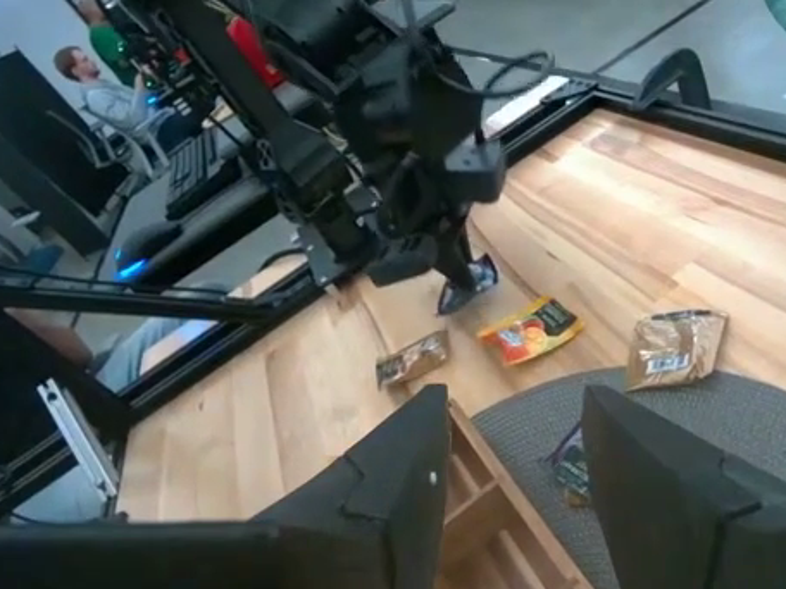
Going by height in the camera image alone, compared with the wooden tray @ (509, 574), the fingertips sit higher.
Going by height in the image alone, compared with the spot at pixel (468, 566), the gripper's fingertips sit higher.
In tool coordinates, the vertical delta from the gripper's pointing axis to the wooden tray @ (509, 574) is 20.3cm down.
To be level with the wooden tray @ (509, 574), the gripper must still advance 15.6cm.
